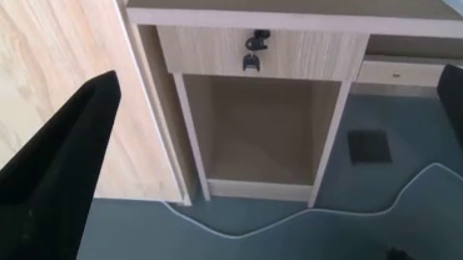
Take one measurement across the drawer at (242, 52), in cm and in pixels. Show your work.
Physical span ≈ 29.4 cm
Edges: (163, 49), (362, 57)
Apparent span = √((362 − 163)² + (57 − 49)²) = 199 px
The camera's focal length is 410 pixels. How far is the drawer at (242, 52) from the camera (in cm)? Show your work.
Distance from the camera = focal length × physical span ÷ apparent span = 410 × 29.4 ÷ 199 = 60.6 cm
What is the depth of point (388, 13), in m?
0.523
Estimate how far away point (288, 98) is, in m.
1.157
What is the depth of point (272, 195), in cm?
107.6
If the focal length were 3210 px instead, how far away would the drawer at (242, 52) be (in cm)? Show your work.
Distance from the camera = focal length × physical span ÷ apparent span = 3210 × 29.4 ÷ 199 = 474.2 cm
